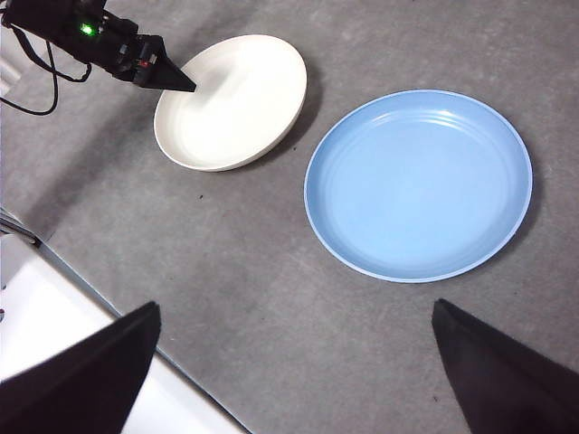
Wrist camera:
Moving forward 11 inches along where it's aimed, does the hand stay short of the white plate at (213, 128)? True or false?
True.
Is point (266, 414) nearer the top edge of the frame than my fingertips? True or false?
False.
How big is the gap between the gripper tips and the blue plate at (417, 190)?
About 11.6 inches.
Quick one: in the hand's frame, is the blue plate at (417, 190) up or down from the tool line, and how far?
1.8 inches down.
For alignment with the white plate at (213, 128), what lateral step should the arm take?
4.0 inches left.
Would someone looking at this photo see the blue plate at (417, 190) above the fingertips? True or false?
True.
